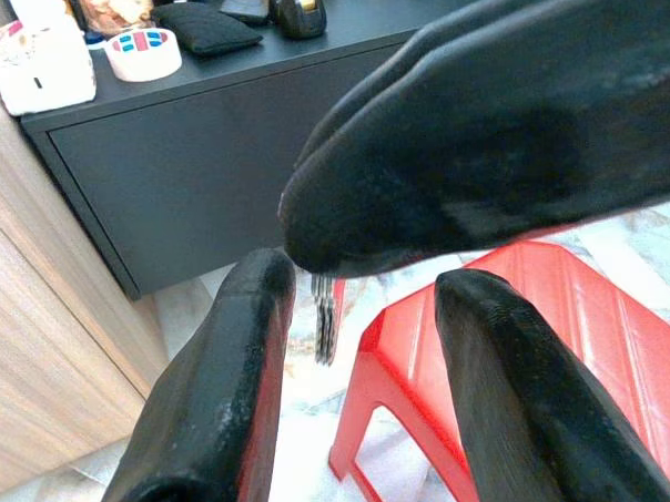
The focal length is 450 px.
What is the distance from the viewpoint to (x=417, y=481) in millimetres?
758

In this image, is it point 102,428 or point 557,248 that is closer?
point 557,248

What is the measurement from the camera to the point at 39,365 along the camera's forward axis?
53.2 cm

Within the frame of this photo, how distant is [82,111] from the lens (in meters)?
0.54

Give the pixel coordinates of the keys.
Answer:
(325, 317)

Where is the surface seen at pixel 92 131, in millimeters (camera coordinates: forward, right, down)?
(552, -301, -149)

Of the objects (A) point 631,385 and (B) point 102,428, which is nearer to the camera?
(A) point 631,385

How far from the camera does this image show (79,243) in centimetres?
59.7

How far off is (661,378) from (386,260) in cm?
46.6

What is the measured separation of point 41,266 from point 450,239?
20.02 inches

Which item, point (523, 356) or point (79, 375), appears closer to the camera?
point (523, 356)

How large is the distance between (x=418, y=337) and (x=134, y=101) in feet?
1.46

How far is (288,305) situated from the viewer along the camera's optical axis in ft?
0.30

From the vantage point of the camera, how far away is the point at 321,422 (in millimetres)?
837

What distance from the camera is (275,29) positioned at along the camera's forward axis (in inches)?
27.10

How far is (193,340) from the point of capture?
0.07 meters

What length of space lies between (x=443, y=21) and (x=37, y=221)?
0.54 metres

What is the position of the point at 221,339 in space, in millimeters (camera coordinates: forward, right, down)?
(64, -16, 13)
